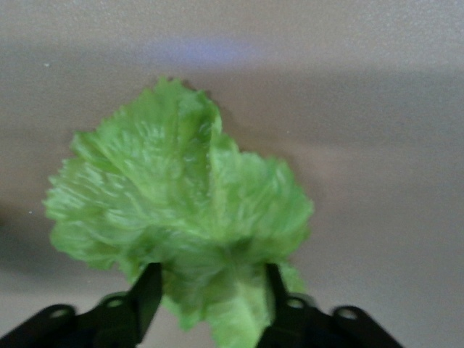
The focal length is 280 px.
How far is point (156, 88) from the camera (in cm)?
11.8
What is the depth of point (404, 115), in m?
0.124
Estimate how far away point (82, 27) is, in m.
0.110
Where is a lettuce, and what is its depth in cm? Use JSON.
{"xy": [156, 188], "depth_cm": 12.2}
